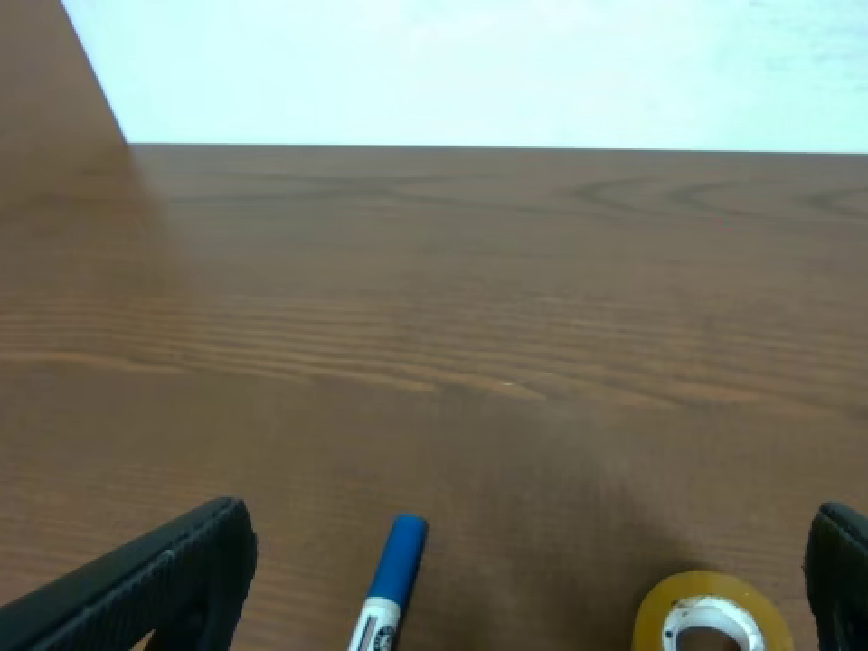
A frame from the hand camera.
Q: If the arm adds an item to the left end of the row formed by the tape roll at <707, 599> and the blue-capped marker at <386, 603>, which one does it go next to, the tape roll at <707, 599> or the blue-capped marker at <386, 603>?
A: the blue-capped marker
Q: Which side of the tape roll at <707, 599> needs a block so the blue-capped marker at <386, 603> can't slide sideways into it, left or right, from the camera's view?
A: left
